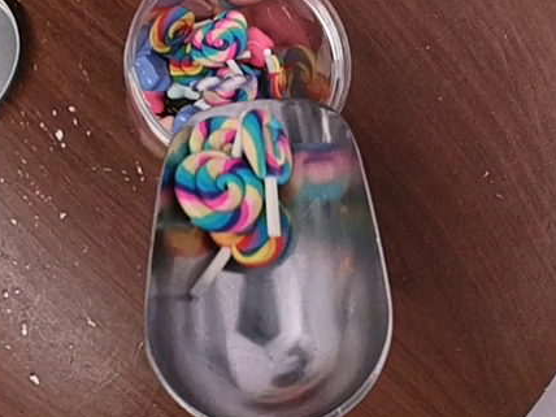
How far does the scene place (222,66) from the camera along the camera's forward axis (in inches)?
8.05

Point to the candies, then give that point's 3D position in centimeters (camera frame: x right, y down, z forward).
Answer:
[227,189], at (-1.3, -0.5, 11.7)

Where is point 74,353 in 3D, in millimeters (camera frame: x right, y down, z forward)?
(-119, 85, 230)

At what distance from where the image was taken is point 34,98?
0.211 metres

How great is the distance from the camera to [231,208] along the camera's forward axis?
4.50 inches

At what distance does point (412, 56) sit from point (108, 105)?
20.2cm

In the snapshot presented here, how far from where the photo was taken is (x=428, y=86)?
293 millimetres

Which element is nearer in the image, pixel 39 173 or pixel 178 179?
pixel 178 179

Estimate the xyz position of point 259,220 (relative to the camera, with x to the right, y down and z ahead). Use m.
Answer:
(-0.005, 0.003, 0.113)

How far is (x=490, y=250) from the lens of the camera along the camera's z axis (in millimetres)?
327

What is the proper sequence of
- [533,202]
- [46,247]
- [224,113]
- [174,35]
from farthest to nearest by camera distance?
[533,202]
[46,247]
[174,35]
[224,113]

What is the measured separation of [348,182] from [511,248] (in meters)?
0.282

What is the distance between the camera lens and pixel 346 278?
108 millimetres

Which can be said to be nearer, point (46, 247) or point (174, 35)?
point (174, 35)

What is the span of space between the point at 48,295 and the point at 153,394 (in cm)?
8.8

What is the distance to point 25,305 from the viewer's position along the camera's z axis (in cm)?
21.8

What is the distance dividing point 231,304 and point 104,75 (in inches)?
6.92

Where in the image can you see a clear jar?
(331,38)

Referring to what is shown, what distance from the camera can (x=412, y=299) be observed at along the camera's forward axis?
304 millimetres

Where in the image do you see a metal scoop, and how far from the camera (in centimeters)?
(269,316), 10.2 centimeters
